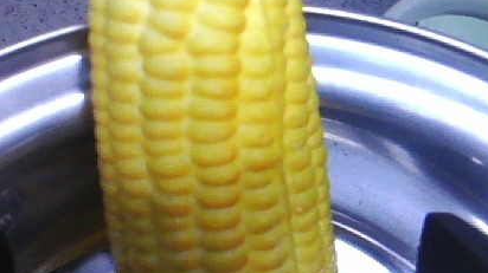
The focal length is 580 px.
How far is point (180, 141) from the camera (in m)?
0.101
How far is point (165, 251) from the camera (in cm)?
10.6
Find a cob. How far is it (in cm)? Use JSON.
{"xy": [211, 154], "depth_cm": 10.1}
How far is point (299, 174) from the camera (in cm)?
10.8
